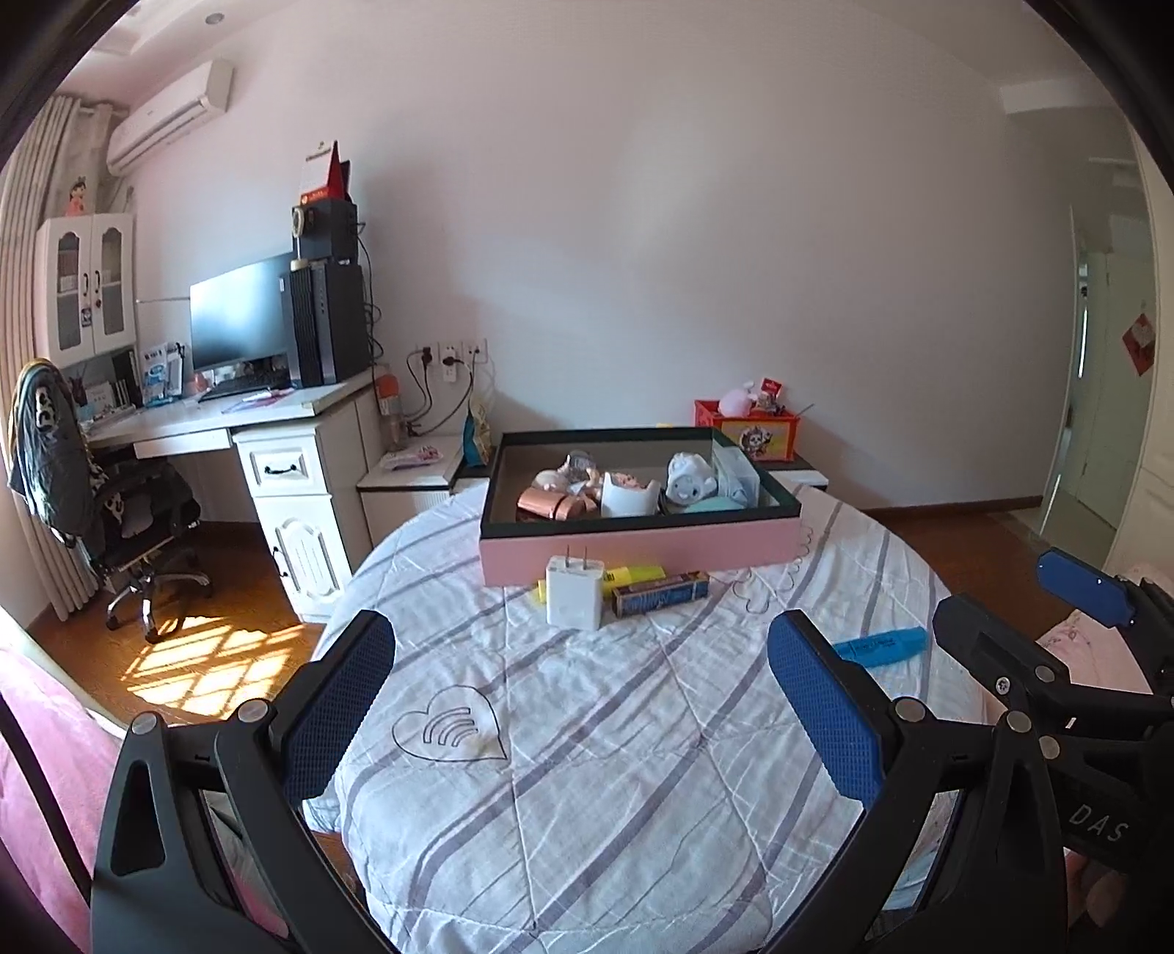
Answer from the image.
- Find the true width of the white charger. Measure in cm. Return JSON.
- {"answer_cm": 4}
- Please compute the straight-line distance between the desk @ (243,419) and the striped quilted cloth @ (588,771). Measure in cm. Return JSON.
- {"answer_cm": 125}
- distance camera the blue highlighter @ (881,648)
Measure in cm. Return JSON.
- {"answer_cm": 25}
- which one is more distant the yellow highlighter @ (637,574) or the white charger
Return JSON.
- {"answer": "yellow highlighter"}
